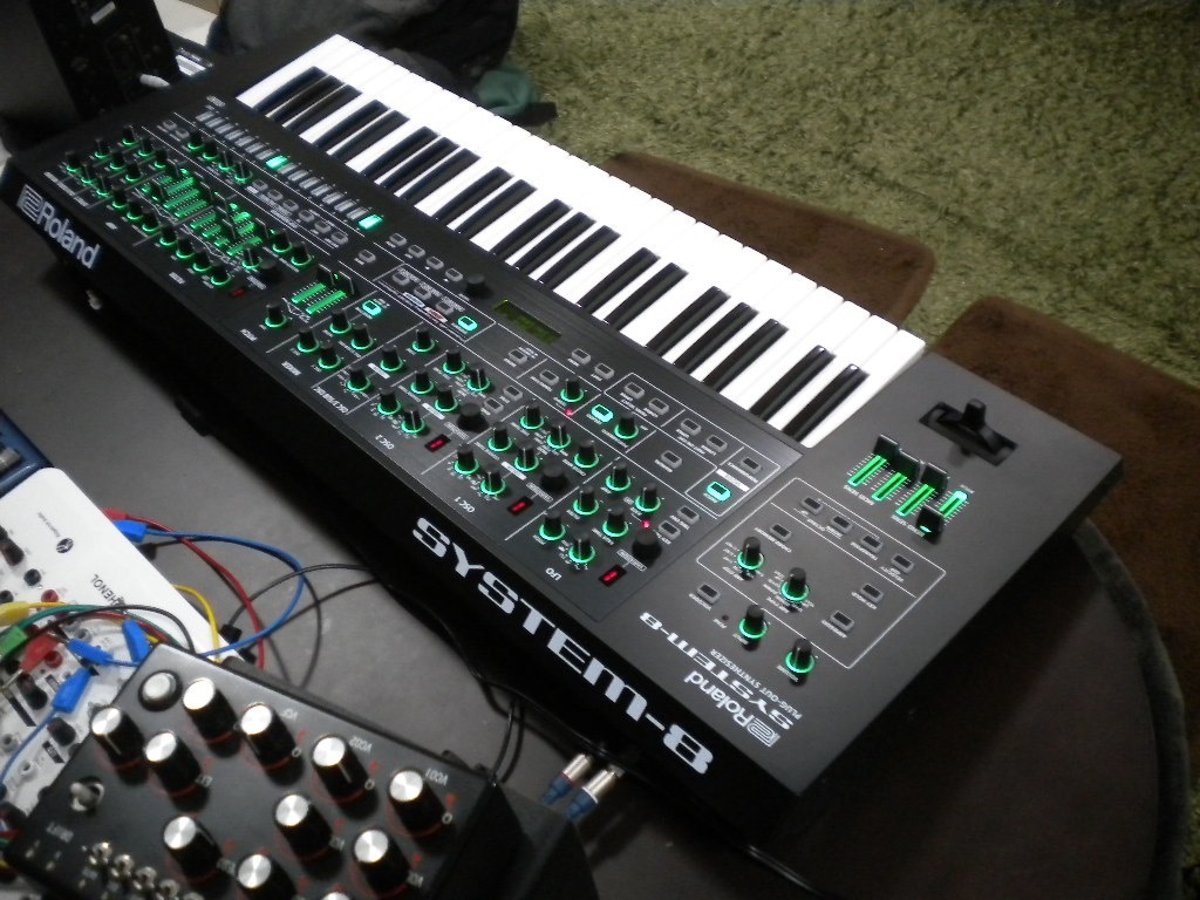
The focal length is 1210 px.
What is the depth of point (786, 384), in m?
0.809
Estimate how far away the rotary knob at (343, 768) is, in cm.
64.1
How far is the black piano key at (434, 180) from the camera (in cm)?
100.4
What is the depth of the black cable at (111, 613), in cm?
70.5
